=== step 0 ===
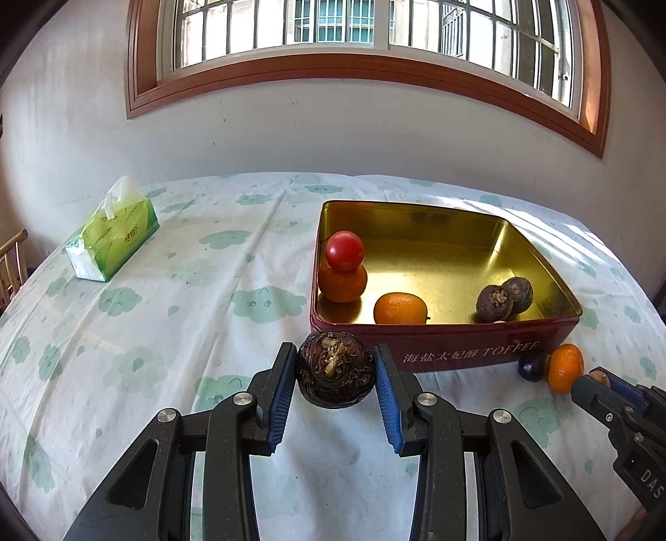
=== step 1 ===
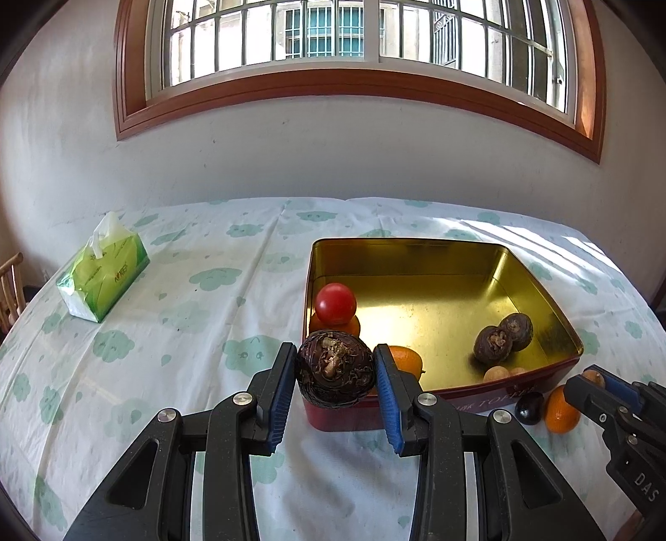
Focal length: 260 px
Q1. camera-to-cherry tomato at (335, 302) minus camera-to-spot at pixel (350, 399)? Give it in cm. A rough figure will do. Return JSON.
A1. {"value_cm": 8}

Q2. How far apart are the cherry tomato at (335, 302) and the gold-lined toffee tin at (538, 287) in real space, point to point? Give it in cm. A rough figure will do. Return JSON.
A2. {"value_cm": 21}

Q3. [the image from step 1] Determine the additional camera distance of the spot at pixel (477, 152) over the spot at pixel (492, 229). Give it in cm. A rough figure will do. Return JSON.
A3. {"value_cm": 11}

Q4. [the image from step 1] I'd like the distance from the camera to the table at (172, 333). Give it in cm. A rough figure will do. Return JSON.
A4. {"value_cm": 22}

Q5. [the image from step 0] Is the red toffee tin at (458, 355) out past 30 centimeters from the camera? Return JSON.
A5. {"value": false}

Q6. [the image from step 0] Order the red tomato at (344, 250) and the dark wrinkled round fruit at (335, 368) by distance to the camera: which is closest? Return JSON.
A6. {"value": "dark wrinkled round fruit"}

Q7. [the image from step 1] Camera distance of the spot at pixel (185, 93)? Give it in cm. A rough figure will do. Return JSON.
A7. {"value_cm": 47}

